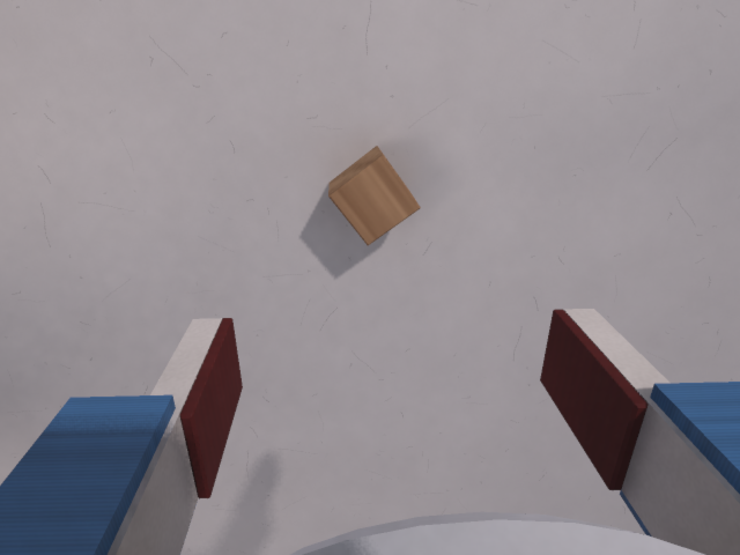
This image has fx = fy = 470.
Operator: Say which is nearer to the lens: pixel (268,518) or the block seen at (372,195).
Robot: block seen at (372,195)
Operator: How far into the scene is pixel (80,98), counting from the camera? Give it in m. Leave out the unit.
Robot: 0.226
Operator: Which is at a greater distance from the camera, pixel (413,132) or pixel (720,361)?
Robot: pixel (720,361)
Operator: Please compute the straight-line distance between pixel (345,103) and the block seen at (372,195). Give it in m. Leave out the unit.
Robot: 0.053
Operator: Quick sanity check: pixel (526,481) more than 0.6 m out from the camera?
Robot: no
